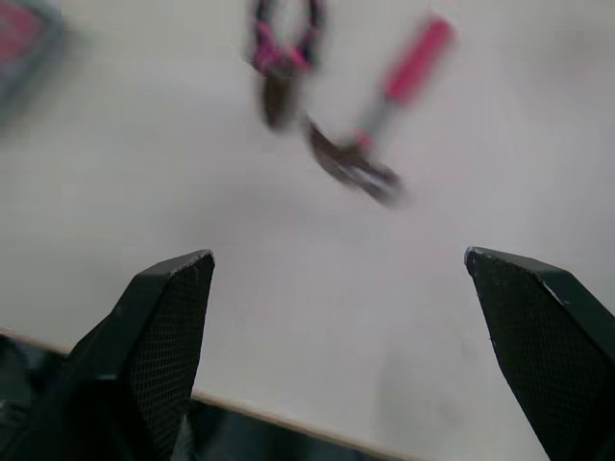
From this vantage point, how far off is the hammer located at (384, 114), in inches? approx. 10 in
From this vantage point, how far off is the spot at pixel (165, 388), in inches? approx. 3 in
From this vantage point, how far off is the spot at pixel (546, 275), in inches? approx. 3 in
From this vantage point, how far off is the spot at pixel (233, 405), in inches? approx. 7 in
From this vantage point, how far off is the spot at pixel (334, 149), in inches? approx. 10 in
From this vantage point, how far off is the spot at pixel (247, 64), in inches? approx. 11 in
